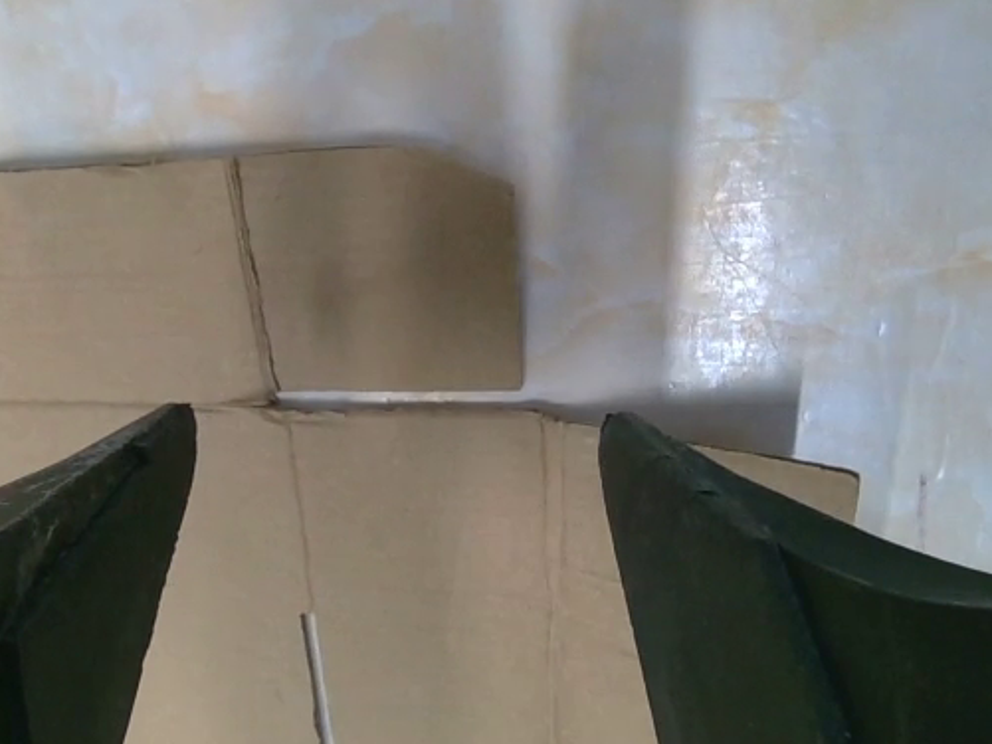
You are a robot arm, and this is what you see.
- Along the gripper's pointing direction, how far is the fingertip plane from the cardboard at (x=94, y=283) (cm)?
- It's 4.6 cm.
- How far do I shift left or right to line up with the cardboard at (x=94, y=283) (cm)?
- Roughly 7.0 cm to the left for the cardboard at (x=94, y=283).
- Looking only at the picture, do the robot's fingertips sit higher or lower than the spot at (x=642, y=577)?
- The robot's fingertips are higher in the picture.
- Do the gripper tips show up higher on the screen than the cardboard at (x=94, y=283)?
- No.
